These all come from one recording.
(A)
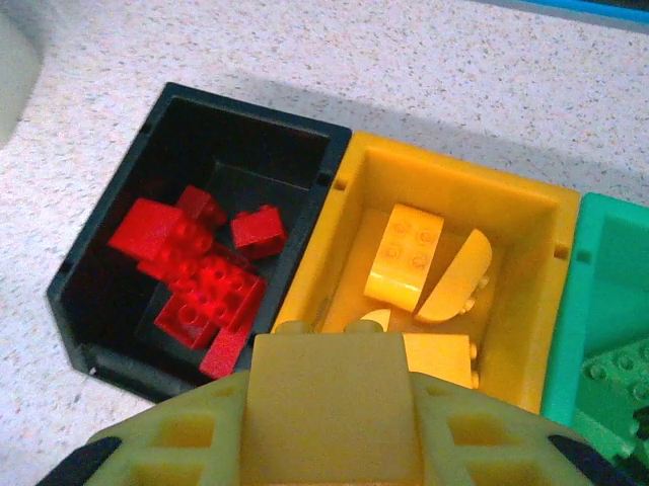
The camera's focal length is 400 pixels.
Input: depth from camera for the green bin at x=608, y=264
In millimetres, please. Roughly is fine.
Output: About 229 mm
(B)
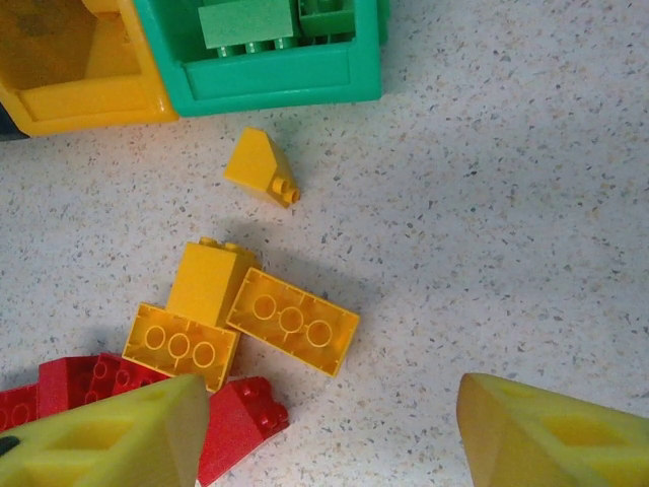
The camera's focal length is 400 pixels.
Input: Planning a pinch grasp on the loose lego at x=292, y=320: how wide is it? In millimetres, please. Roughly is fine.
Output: About 31 mm
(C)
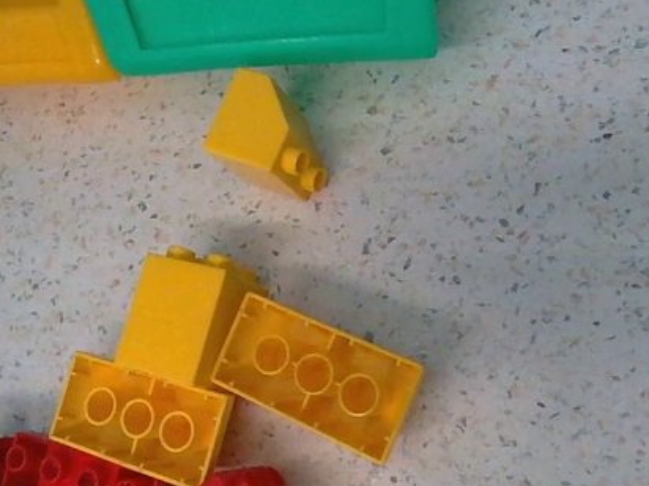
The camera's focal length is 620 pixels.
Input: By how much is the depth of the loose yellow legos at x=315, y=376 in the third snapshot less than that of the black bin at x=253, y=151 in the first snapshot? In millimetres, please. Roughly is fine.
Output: 73 mm
